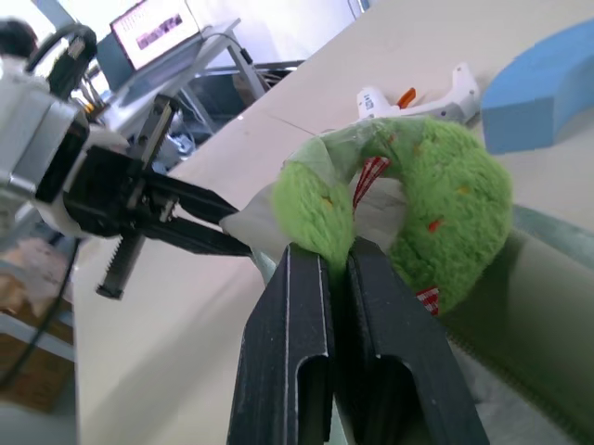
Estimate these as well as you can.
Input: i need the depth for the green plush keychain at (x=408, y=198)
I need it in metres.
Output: Maybe 0.107 m.
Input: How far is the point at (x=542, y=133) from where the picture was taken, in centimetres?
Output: 27.1 cm, roughly.
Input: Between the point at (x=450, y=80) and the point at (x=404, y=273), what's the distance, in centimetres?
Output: Around 35.4 cm, point to point.
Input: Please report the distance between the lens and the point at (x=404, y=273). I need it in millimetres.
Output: 105 mm or so.
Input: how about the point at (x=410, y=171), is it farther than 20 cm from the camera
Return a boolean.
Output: false
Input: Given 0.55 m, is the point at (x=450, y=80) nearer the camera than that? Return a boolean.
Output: true
